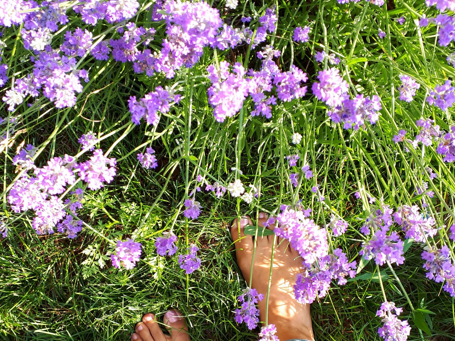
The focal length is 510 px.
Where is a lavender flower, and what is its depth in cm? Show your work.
Location: (323, 276)
Opposite edges: (294, 297), (354, 261)
Size in pixels = sqrt((354 - 294)^2 + (297 - 261)^2) = 70 px
Physical size ≈ 7.8 cm
Distance from the camera = focal length * physical size / size in pixels = 510 * 7.8 / 70 = 56.8 cm
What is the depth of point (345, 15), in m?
0.594
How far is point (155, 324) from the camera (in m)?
0.775
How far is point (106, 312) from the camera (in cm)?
74.7
